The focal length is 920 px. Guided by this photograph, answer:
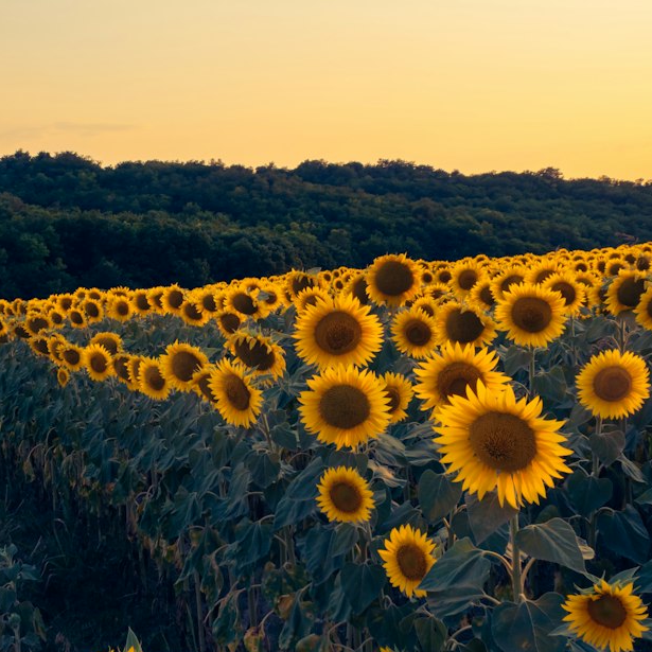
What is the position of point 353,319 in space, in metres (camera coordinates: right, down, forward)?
(0.14, -0.03, 4.74)

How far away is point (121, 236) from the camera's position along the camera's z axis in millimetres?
58408

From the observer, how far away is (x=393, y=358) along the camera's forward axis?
18.2 ft

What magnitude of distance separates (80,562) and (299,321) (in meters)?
4.25

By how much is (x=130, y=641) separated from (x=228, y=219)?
2519 inches

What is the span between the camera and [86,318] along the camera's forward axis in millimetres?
11525

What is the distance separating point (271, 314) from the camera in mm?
8081

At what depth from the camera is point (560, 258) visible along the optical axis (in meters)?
12.7

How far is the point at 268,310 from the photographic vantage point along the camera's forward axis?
24.4 ft

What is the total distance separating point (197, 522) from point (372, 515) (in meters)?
2.15

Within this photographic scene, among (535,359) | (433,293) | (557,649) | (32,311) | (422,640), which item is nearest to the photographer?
(557,649)

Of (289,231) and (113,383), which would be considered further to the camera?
(289,231)

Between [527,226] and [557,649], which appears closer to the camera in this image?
[557,649]

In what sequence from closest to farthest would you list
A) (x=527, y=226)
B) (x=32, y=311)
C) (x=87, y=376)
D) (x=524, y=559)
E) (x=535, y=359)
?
(x=524, y=559) → (x=535, y=359) → (x=87, y=376) → (x=32, y=311) → (x=527, y=226)

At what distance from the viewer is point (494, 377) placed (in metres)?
3.36

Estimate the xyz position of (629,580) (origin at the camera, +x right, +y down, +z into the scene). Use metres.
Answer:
(0.97, 0.81, 3.01)

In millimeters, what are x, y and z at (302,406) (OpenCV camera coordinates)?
(-103, 351, 4034)

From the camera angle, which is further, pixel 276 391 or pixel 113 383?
pixel 113 383

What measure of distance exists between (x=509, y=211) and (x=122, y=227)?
25.8m

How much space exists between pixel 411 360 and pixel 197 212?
217 ft

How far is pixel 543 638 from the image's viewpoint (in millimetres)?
2907

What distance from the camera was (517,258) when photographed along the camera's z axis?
54.5 ft

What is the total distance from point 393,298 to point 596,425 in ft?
5.15
